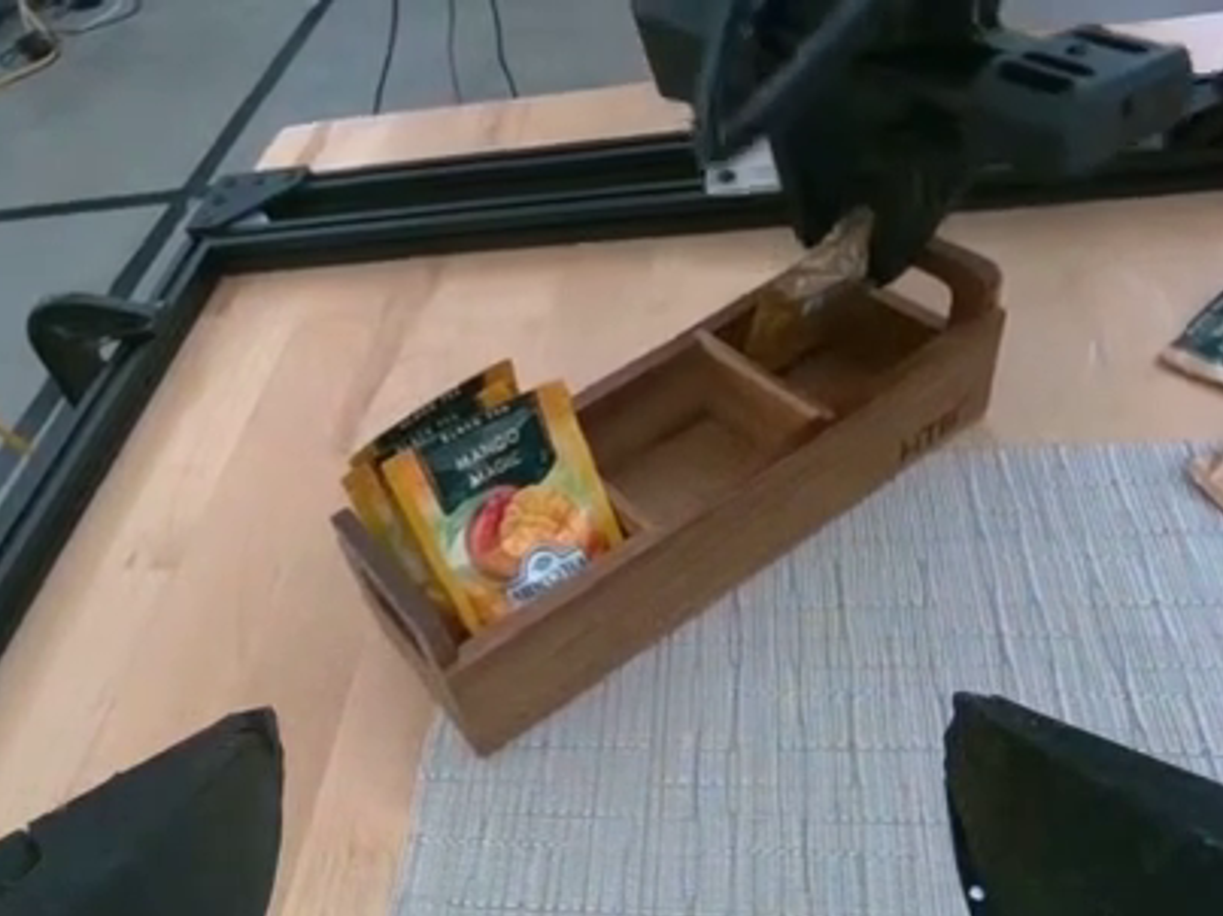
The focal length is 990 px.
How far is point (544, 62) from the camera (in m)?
2.697
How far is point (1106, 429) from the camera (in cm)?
36.7
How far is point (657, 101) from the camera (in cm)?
60.5
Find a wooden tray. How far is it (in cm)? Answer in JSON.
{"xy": [787, 468], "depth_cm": 33.3}
